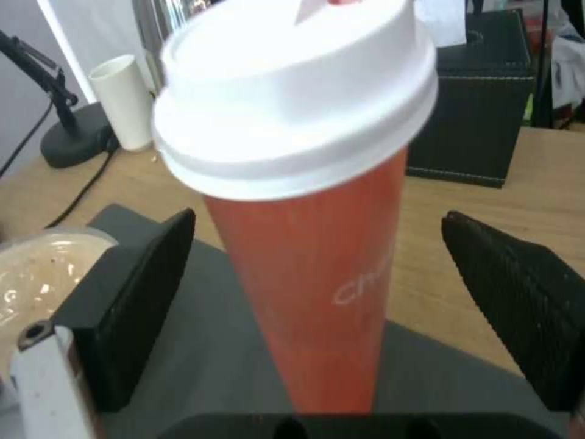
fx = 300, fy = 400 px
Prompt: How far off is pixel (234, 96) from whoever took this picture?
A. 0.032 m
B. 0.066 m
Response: B

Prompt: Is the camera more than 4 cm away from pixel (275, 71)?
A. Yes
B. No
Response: A

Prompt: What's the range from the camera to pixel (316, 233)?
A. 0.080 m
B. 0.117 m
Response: A

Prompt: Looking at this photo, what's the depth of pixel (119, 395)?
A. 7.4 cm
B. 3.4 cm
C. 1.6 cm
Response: A

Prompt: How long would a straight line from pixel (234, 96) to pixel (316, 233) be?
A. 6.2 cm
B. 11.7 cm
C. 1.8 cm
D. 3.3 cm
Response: D

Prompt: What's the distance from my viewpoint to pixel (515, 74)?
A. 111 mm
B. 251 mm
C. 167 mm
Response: B

